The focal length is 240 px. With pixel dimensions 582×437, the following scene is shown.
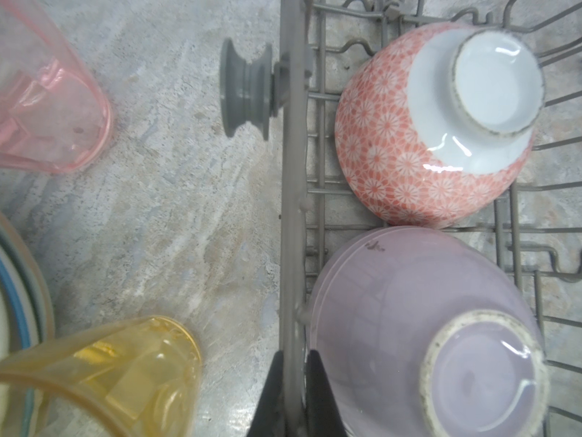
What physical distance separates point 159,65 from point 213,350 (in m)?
0.174

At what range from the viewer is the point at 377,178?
136 millimetres

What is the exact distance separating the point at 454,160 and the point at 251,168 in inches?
4.51

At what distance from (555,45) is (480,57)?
159mm

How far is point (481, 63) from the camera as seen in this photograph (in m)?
0.109

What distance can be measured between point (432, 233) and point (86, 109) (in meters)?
0.210

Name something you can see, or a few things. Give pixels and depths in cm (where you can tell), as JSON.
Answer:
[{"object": "small grey side wheel", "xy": [246, 95], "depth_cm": 8.3}, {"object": "small pink flower-patterned bowl", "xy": [435, 125], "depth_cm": 11.5}, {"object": "yellow tumbler", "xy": [132, 370]}, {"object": "small lilac ceramic bowl", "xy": [423, 332], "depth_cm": 8.8}]

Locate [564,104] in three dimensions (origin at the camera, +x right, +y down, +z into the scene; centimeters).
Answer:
(21.2, -8.2, 18.8)

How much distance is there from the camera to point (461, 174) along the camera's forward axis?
0.119 meters

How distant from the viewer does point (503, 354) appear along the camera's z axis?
3.42 inches

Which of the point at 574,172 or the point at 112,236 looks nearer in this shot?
the point at 112,236

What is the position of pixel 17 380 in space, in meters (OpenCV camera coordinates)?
(-0.069, 0.038, 0.061)

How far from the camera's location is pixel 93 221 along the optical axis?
0.151 m

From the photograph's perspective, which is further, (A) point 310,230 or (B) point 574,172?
(B) point 574,172

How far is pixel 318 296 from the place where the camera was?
4.79 inches

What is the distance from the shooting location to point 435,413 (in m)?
0.083

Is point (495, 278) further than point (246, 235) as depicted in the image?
No

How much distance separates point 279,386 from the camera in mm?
73
